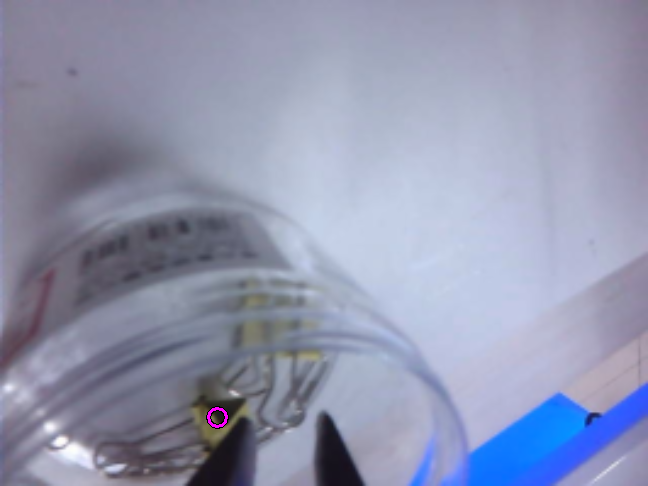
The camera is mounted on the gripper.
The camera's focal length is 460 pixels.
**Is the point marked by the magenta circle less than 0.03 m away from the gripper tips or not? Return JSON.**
{"result": false}

